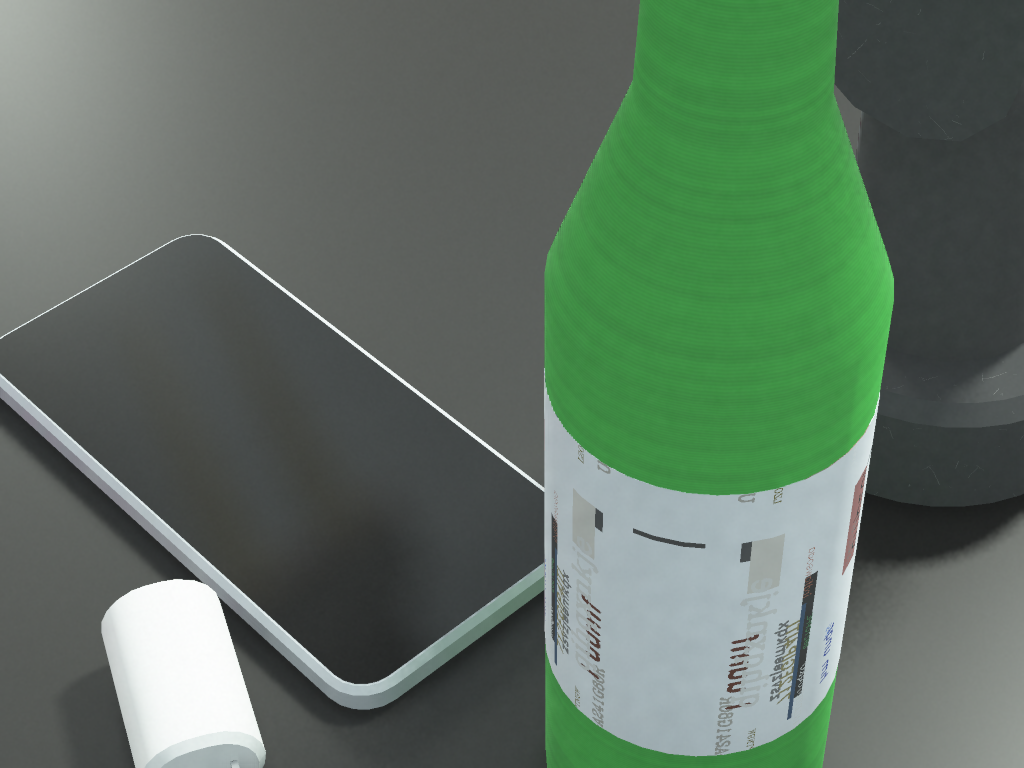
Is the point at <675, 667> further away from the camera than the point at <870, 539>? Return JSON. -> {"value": false}
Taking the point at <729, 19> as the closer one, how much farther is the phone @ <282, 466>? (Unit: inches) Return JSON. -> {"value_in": 8.0}
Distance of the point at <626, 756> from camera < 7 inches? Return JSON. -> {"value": false}
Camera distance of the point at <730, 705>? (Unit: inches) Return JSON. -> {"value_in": 15.9}
